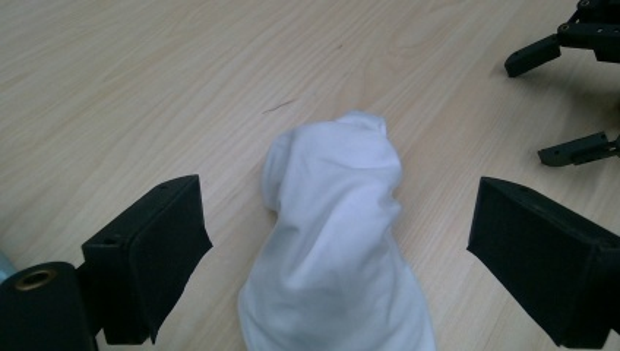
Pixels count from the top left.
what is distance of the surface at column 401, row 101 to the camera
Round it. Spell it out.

Twenty-eight centimetres

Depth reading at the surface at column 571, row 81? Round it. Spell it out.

Thirty centimetres

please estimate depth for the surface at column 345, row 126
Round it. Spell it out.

Nineteen centimetres

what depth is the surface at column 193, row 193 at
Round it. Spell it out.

Nine centimetres

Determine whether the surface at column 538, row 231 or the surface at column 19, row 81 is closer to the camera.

The surface at column 538, row 231

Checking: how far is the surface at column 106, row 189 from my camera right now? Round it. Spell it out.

Twenty-three centimetres

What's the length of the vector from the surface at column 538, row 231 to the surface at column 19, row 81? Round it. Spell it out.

Thirty-seven centimetres

